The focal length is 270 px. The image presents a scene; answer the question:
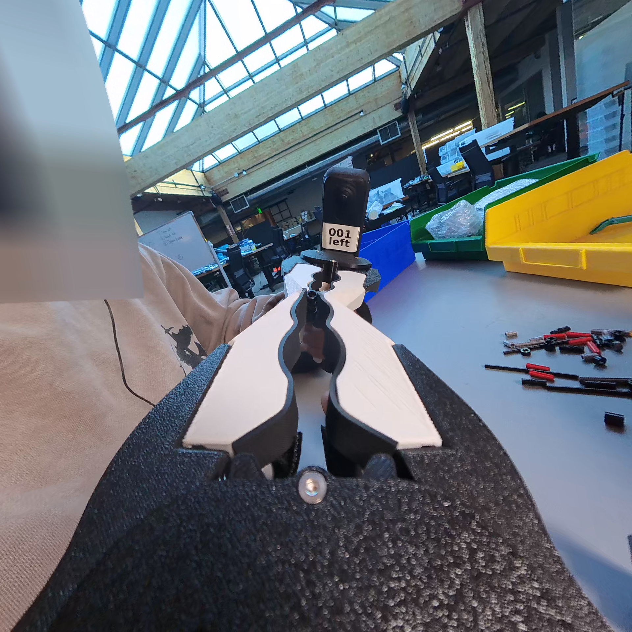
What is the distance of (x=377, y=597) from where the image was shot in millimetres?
39

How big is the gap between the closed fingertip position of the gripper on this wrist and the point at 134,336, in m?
0.210

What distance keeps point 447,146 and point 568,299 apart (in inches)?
233.99

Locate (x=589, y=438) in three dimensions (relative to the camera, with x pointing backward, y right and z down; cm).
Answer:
(-16.7, 17.1, 7.7)

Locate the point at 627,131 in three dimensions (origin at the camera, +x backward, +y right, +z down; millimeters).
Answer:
(-3819, 4492, -2653)

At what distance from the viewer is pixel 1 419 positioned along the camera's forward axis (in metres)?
0.153

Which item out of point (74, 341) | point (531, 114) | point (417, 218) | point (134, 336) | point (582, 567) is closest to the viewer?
point (582, 567)

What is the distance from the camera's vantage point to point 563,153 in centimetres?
381.3

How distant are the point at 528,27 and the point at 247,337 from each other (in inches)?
306.32

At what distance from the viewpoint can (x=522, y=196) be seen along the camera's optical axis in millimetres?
407

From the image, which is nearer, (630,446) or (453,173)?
(630,446)

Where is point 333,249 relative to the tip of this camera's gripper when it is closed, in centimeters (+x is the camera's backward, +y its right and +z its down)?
(-14.4, 2.0, -6.0)

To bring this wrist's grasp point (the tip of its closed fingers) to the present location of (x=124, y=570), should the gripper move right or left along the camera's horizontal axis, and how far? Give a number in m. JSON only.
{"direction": "left", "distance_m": 0.030}

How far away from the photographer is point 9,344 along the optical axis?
6.79 inches

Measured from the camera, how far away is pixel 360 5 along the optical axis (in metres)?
4.542

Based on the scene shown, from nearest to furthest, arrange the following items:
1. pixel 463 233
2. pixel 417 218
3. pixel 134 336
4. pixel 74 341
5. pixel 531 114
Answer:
1. pixel 74 341
2. pixel 134 336
3. pixel 463 233
4. pixel 417 218
5. pixel 531 114

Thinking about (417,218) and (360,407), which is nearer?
(360,407)

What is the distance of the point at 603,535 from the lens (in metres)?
0.127

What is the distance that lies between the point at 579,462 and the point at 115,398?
0.320m

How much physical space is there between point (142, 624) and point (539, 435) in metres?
0.228

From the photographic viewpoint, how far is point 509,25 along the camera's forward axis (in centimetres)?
466.6

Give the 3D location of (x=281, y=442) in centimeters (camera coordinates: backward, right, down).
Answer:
(-7.2, -0.9, 3.4)

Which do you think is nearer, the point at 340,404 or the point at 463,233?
the point at 340,404

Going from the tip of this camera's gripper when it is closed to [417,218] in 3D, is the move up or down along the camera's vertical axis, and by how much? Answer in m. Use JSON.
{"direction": "up", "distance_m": 0.222}

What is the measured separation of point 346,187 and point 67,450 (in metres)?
0.291

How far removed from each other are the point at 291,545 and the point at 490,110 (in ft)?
20.397

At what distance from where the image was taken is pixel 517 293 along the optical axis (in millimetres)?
353
